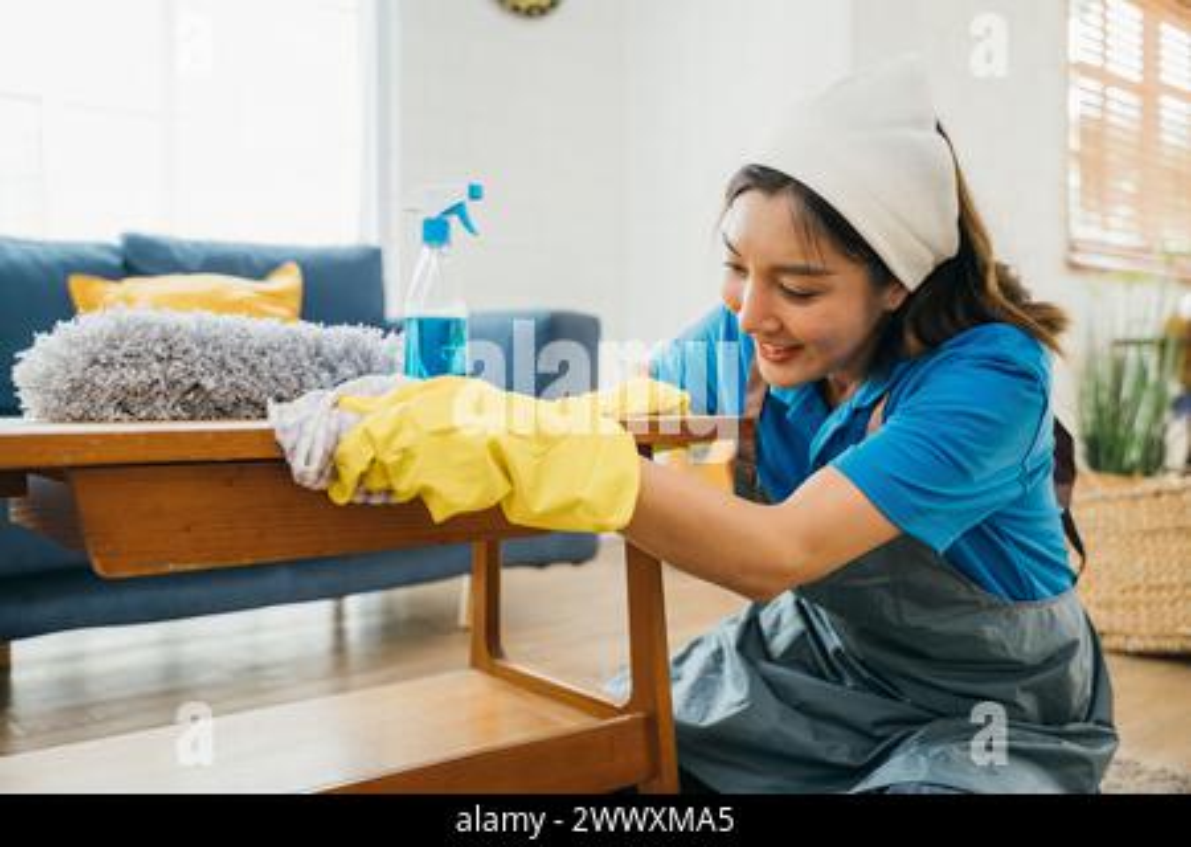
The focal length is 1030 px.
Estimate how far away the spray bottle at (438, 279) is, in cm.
104.7
